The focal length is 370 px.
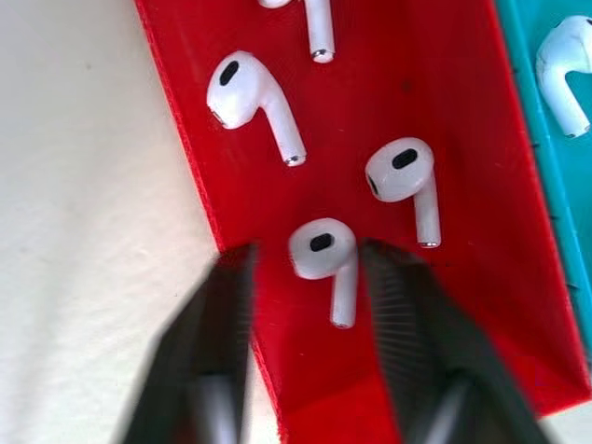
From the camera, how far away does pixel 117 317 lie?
0.433 feet

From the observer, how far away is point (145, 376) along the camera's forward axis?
0.064 m

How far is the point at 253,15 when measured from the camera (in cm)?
11.9

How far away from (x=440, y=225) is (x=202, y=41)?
9.7 cm

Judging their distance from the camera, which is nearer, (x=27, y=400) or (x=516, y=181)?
(x=516, y=181)

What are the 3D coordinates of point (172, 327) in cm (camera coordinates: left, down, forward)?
(2.4, 2.0, 7.0)

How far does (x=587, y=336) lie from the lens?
99mm

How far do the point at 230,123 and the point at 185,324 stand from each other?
0.210 feet

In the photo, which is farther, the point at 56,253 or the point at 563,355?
the point at 56,253

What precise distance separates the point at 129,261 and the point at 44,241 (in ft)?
0.097

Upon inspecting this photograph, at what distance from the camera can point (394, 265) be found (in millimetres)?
79

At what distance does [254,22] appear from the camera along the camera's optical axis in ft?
0.391

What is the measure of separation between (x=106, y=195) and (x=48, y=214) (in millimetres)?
21

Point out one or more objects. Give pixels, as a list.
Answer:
- red tray (446, 110)

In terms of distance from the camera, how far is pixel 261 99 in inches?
4.33

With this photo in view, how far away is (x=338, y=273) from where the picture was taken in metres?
0.113

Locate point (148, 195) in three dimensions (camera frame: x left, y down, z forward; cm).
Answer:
(5.2, -0.9, 13.0)
